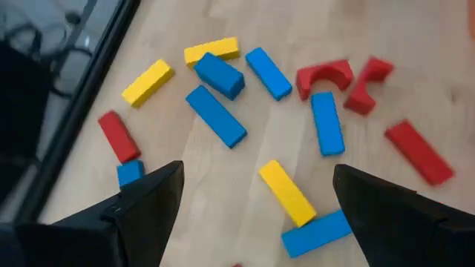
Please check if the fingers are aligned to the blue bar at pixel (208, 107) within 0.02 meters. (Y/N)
N

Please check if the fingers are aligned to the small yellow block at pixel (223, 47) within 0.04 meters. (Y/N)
N

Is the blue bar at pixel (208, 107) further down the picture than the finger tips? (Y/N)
N

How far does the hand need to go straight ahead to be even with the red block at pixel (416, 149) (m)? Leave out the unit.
0.146

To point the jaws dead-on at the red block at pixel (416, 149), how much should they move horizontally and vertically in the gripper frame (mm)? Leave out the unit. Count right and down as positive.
[185, 48]

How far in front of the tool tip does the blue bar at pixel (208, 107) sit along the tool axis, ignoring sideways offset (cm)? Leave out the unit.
20.5

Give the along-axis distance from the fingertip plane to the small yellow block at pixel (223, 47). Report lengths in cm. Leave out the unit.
25.6

